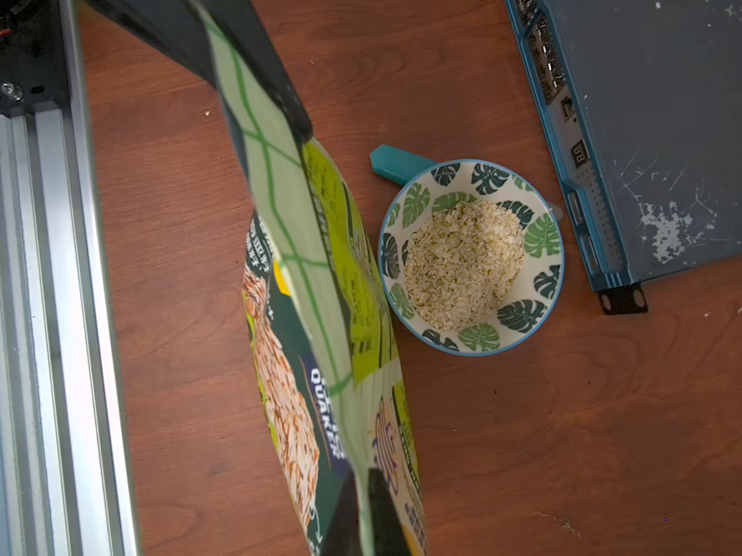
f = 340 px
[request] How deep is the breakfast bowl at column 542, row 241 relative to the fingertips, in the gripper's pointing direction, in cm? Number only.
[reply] 17.3
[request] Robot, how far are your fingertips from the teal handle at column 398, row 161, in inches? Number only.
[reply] 9.5
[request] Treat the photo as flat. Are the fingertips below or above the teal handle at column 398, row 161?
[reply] below
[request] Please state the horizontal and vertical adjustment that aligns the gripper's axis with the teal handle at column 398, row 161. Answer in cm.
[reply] right by 2.2, up by 5.7
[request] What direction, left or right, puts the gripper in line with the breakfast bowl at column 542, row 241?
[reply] right
